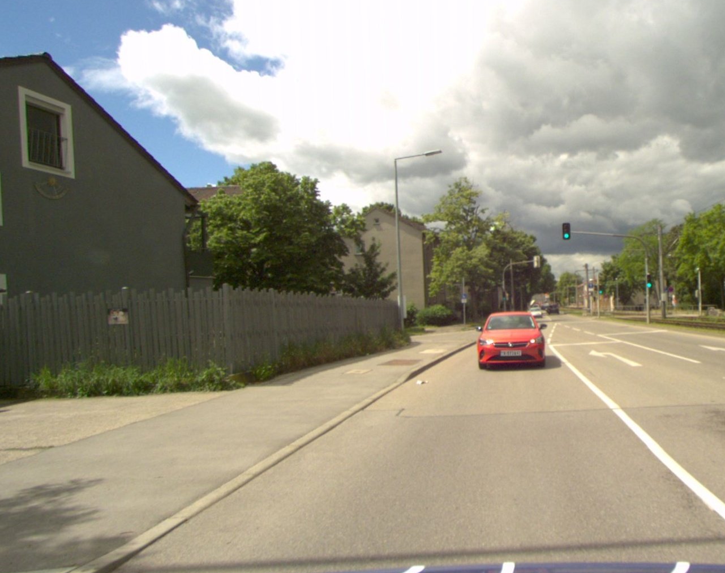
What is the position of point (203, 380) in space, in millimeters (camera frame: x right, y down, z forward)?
(-2798, 1832, 11179)

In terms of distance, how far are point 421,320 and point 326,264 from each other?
10968 millimetres

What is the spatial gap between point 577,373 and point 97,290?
14526 mm

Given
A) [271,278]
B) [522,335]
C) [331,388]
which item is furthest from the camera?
[271,278]

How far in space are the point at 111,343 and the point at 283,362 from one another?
130 inches

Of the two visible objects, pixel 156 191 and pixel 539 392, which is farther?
pixel 156 191

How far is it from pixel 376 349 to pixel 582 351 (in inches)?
282

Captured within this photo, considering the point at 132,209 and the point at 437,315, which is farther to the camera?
the point at 437,315

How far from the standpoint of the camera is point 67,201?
17.8m

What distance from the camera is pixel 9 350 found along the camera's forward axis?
12.4 m

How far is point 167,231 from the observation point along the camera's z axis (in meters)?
21.0

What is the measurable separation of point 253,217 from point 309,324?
26.1 m

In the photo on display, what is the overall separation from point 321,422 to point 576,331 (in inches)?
923

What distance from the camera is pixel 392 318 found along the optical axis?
21.6 m

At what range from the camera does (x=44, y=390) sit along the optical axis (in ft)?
39.7

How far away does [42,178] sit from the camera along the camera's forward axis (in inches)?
681

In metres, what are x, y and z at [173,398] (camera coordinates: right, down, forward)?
(-3.36, 2.19, 11.35)

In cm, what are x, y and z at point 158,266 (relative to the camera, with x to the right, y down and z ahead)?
(-646, -64, 2055)

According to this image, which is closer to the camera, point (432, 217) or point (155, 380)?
point (155, 380)

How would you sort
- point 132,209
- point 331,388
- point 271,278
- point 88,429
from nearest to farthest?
point 88,429 → point 331,388 → point 132,209 → point 271,278

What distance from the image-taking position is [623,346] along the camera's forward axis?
1733 centimetres

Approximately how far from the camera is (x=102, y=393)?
1164cm

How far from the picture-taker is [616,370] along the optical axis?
11.4 m
